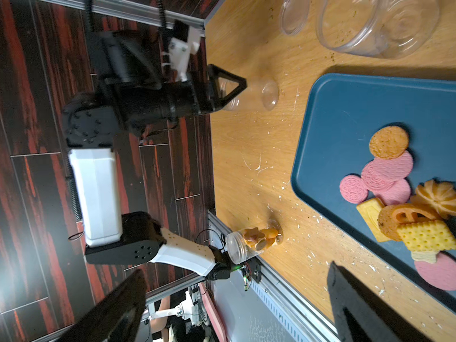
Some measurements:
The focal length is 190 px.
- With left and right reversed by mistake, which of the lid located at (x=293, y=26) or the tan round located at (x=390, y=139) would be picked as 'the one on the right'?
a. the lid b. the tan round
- a
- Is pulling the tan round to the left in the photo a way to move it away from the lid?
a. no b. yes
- a
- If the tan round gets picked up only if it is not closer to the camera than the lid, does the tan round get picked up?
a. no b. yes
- a
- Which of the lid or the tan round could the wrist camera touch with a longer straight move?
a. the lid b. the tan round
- a
